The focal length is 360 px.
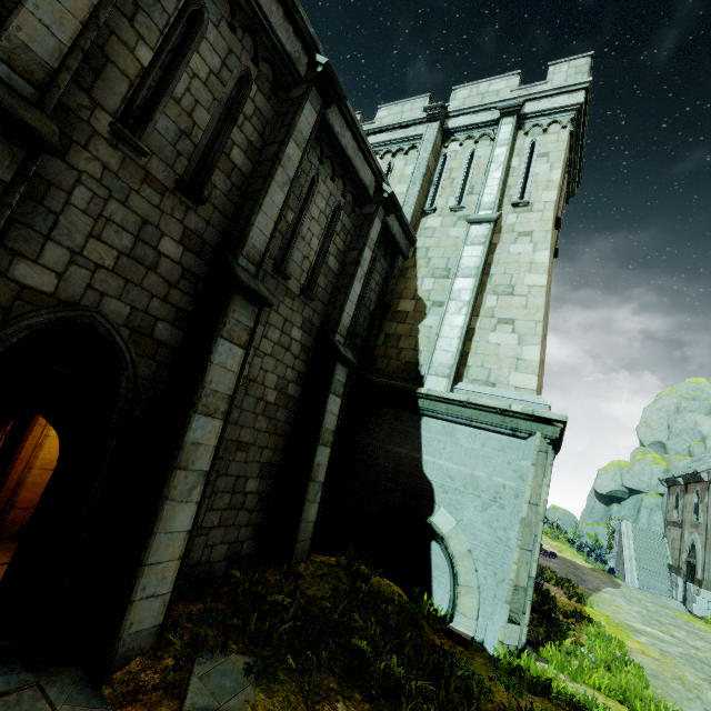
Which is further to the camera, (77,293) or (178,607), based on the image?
(178,607)

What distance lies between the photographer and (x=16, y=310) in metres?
3.83

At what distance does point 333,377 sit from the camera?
806 cm

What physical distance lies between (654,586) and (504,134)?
2822 centimetres

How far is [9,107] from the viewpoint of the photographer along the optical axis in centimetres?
306

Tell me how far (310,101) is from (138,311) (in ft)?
16.6

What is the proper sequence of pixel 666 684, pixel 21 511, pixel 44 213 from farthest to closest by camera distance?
pixel 666 684 > pixel 21 511 > pixel 44 213

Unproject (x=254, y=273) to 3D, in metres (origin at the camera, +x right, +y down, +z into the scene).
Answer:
(-1.74, -1.41, 6.16)

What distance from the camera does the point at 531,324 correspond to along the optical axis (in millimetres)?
9148

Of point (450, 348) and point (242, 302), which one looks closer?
point (242, 302)

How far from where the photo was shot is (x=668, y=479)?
26.2m

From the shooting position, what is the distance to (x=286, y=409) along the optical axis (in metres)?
7.79

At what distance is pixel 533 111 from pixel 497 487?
11.6m

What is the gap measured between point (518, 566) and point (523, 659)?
1.61m

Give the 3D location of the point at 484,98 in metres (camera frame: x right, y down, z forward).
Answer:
(4.60, -9.14, 12.63)

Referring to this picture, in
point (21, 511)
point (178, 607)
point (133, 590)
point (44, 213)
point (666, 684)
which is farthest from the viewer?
point (666, 684)

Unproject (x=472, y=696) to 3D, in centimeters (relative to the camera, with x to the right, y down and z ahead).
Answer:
(166, 483, 504)

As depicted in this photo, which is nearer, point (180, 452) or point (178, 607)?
point (180, 452)

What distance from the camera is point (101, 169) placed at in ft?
14.6

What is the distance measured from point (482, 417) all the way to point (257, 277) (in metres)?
5.90

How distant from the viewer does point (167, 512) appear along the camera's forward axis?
15.3ft

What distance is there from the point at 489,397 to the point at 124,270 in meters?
7.67

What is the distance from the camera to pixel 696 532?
68.5 feet
